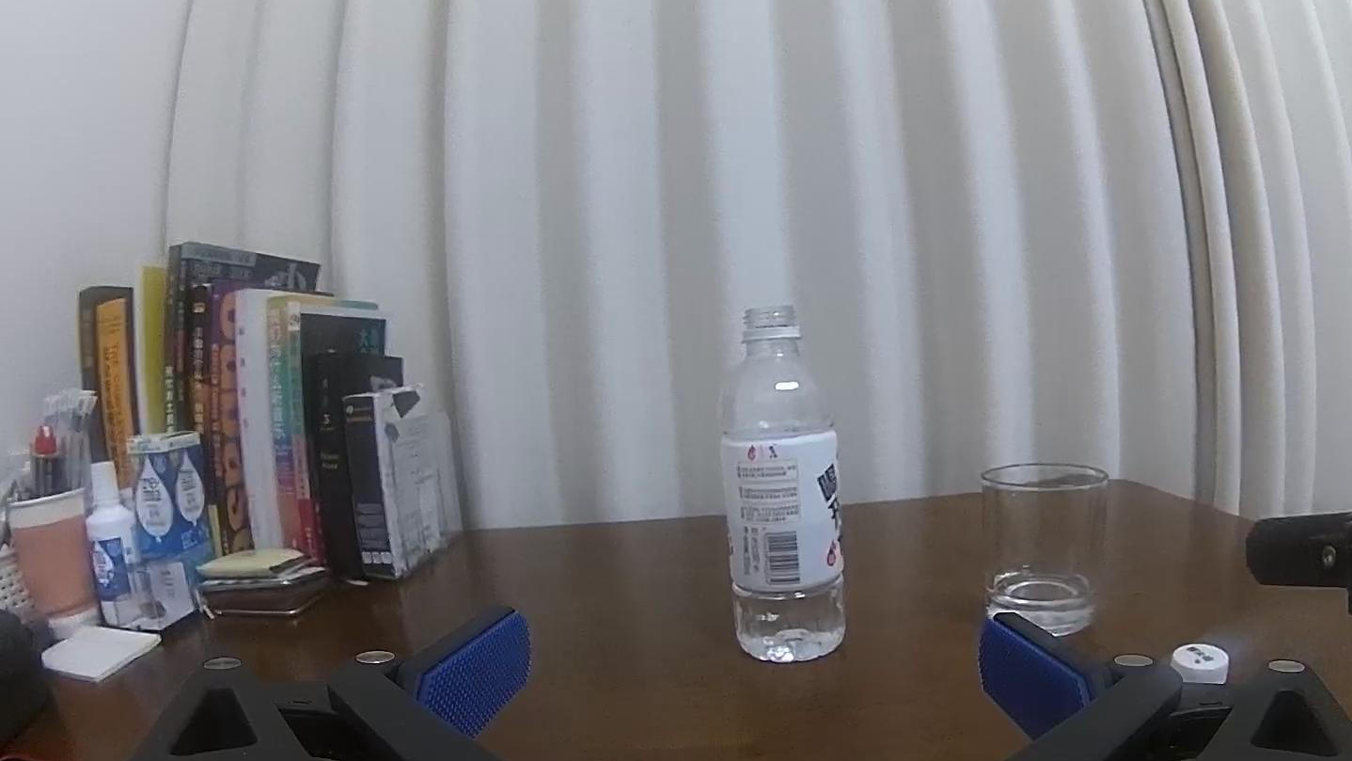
**Question:** Of the white cap at (1199, 661) or the bottle at (780, 483), which one would someone be wrong to call the one on the right in this photo?
**Answer:** The bottle.

**Question:** If the white cap at (1199, 661) were nudged slightly rightward in the image, would it get farther sideways from the bottle at (780, 483)?
**Answer:** Yes.

